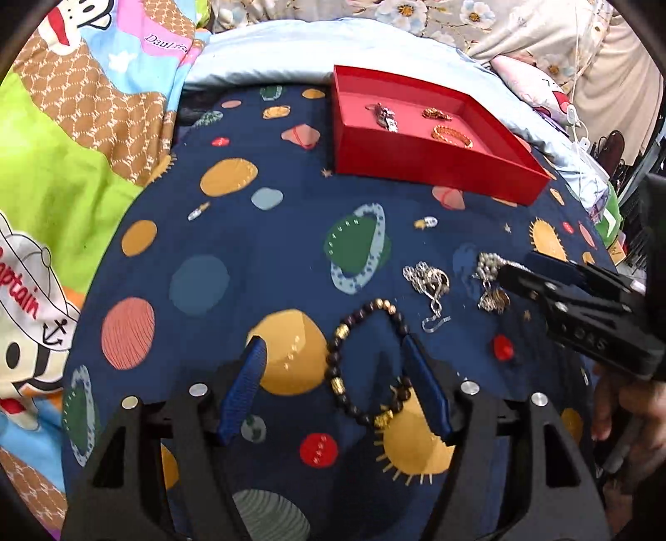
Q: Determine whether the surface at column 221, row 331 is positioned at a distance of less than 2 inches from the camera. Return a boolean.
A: False
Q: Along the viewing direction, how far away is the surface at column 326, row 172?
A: 8 inches
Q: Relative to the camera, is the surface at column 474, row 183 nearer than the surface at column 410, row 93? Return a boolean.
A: True
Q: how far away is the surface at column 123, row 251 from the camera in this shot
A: 6 inches
